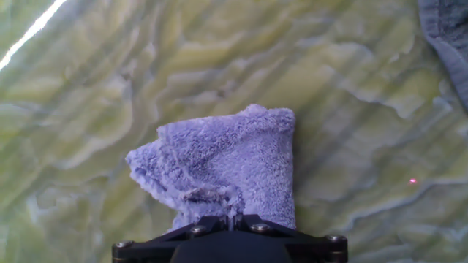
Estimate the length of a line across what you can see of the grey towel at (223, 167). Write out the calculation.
Actual size ≈ 11.5 cm
Opposite edges: (131, 169), (292, 166)
Size in pixels = √((292 − 131)² + (169 − 166)²) = 161 px
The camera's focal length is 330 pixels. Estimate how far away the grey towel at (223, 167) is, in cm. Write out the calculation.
Depth = focal length × actual size / size in pixels = 330 × 11.5 / 161 = 23.6 cm
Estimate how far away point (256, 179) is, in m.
0.226
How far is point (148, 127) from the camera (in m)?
0.285
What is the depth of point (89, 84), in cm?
28.5
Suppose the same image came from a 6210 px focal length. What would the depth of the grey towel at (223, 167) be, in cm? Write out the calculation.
Depth = focal length × actual size / size in pixels = 6210 × 11.5 / 161 = 443.6 cm
